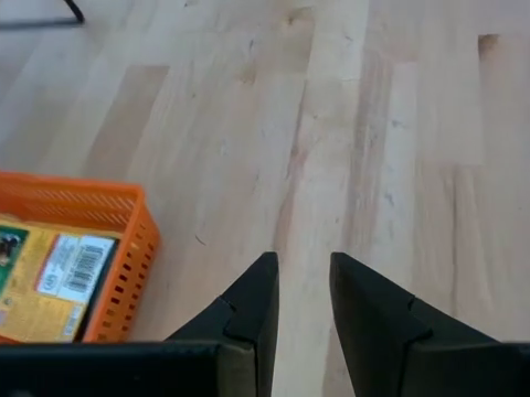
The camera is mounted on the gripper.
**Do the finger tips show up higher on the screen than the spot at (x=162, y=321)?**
Yes.

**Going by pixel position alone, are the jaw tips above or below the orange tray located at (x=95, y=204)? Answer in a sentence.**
In the frame, the jaw tips are below the orange tray located at (x=95, y=204).

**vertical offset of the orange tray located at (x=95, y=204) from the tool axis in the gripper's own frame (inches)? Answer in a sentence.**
It's 1.3 inches down.

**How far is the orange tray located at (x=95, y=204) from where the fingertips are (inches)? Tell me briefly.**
Close to 7.6 inches.

